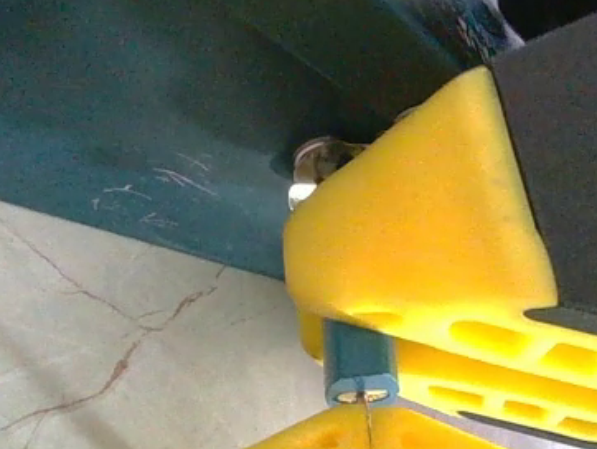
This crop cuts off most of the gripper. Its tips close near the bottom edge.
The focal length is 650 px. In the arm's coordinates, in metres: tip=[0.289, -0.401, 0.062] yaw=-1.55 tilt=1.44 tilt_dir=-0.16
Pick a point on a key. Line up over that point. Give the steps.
Key: pixel (366, 418)
Going straight down, the gripper lands at: (372, 443)
Offset right in the image: about -0.008 m
Offset up in the image: about -0.002 m
Image right, in the arm's axes = (cos(yaw), sin(yaw)) = (cos(-1.55), sin(-1.55)) = (0.021, -1.000)
Image up, in the arm's axes = (-sin(yaw), cos(yaw)) = (1.000, 0.021)
Move = offset right * image right + offset up * image up = -0.008 * (0.021, -1.000) + (-0.002) * (1.000, 0.021) = (-0.002, 0.008) m
Target = tip + move = (0.289, -0.401) + (-0.002, 0.008) = (0.287, -0.393) m
Length of the move = sqrt((-0.002)^2 + 0.008^2) = 0.008 m
Already lined up (within 0.02 m)? 0.008 < 0.02, so yes
